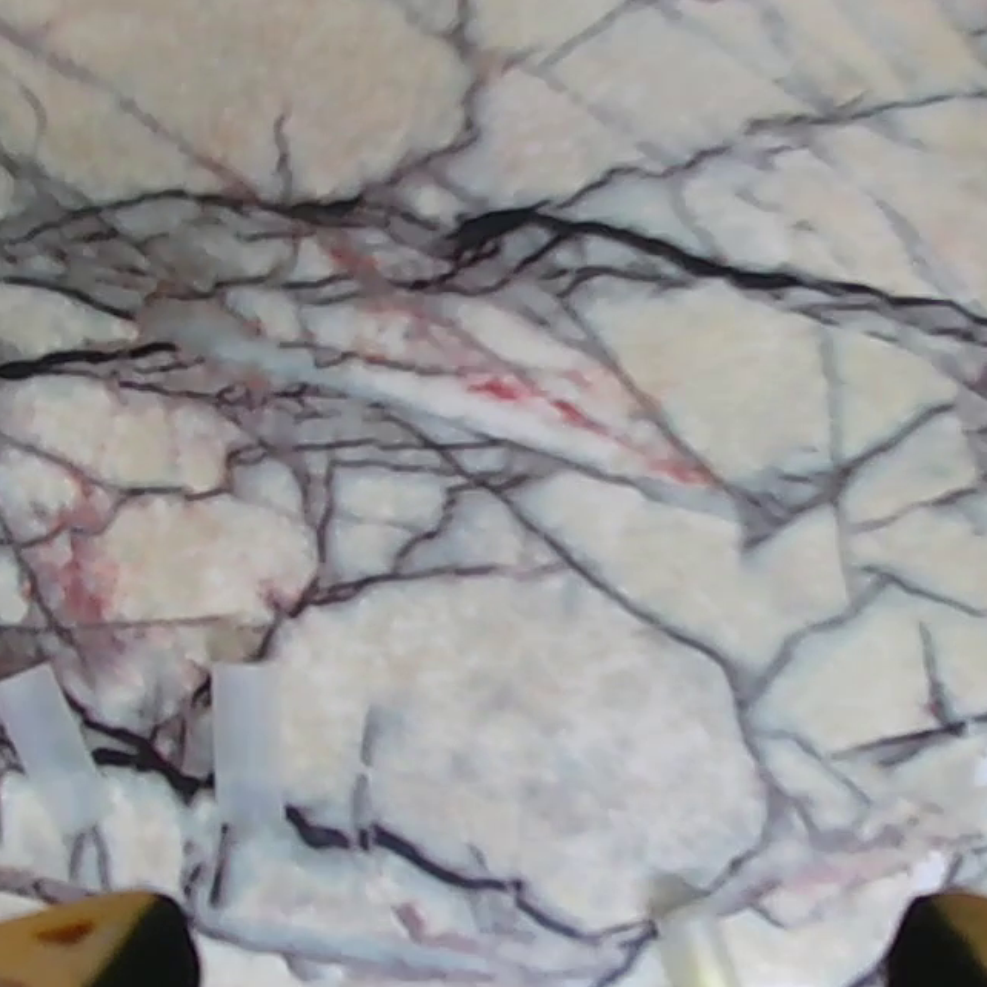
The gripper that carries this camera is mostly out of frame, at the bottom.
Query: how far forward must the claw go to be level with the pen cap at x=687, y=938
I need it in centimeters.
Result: Approximately 9.3 centimeters.
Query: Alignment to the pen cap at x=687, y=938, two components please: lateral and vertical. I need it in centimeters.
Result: Translate 4.6 centimeters to the right and 13.9 centimeters down.
